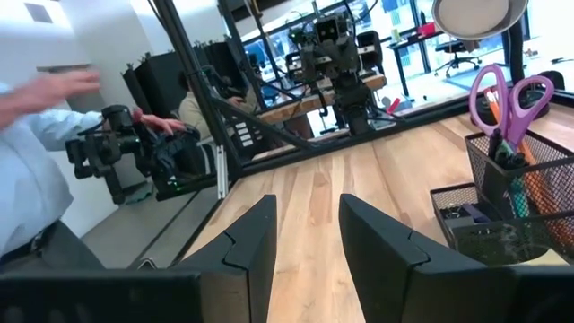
The spot at pixel <412, 52> sits 387.9 cm from the camera.
The spot at pixel <477, 194> and the spot at pixel <410, 161> are 20.3 cm apart.
The spot at pixel <477, 194> is at a depth of 35.9 cm.
In this image, the depth of the spot at pixel <501, 203> is roughly 29.2 cm.
Out of the spot at pixel <186, 70> and the spot at pixel <410, 161>, closest to the camera is the spot at pixel <410, 161>.
